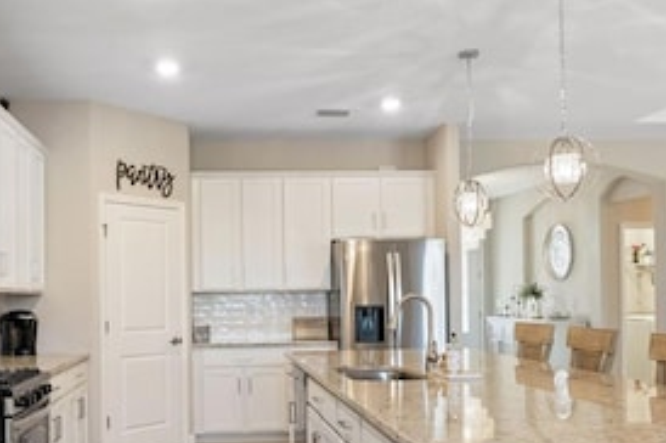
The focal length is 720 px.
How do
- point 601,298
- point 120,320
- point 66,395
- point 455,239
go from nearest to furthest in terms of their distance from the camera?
1. point 66,395
2. point 120,320
3. point 455,239
4. point 601,298

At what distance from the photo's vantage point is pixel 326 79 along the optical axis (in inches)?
197

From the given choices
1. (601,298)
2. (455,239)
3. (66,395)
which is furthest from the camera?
(601,298)

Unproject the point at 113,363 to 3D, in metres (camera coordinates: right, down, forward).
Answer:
(-1.67, 1.08, 5.20)

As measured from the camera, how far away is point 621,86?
5576 millimetres

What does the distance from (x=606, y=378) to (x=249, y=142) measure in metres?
4.23

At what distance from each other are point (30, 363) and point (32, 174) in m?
1.36

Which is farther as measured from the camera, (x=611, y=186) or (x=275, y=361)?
(x=611, y=186)

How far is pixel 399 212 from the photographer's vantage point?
6.60m

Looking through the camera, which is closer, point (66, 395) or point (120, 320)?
point (66, 395)

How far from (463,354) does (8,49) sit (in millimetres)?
3243

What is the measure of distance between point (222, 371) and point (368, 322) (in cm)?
130

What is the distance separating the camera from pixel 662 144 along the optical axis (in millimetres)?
7422

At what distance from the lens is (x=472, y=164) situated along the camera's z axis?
717 cm

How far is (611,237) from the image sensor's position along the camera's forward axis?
911 centimetres

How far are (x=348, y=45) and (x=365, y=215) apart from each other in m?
2.38

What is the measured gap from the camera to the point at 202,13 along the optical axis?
12.4 ft

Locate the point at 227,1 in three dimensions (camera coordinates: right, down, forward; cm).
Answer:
(-54, -107, 364)

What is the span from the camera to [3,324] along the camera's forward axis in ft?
15.4

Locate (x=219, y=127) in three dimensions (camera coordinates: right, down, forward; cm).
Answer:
(-101, -79, 629)

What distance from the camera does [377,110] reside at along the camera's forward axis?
5940 mm

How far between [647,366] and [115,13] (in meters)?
7.44

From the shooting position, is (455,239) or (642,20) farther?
(455,239)
